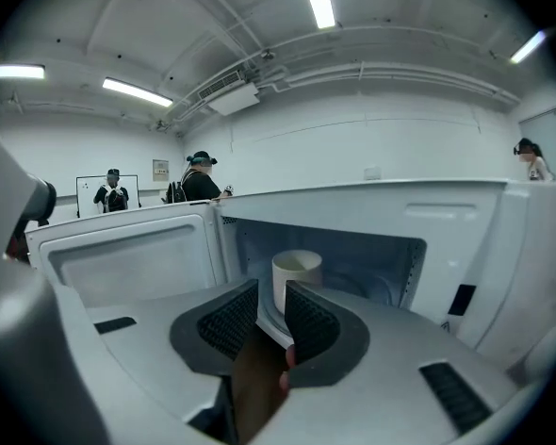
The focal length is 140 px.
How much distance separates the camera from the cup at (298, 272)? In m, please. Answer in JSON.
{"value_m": 0.20}
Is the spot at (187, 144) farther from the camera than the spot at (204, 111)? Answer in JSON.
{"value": true}
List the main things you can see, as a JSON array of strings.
["open microwave", "cup", "gripper jaws", "people", "ceiling lights", "pipes", "whiteboard"]
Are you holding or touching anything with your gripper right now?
No, my gripper's jaws are open and don't appear to be holding anything.
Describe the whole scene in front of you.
I'm facing an open white microwave with a pale cup inside it, and my dark gripper jaws are in the foreground. Behind it is a white-walled room with fluorescent lights and pipes along the ceiling. A few people wearing headgear are in the background.
